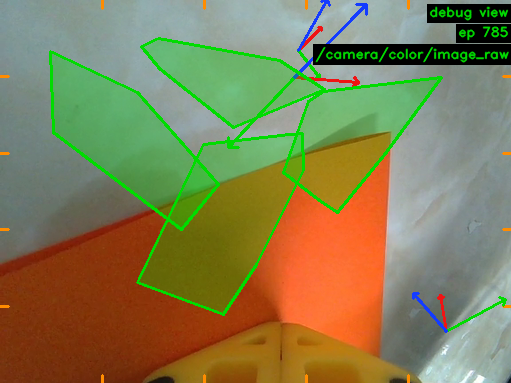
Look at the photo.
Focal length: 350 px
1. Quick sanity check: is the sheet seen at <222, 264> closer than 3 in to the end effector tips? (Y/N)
Y.
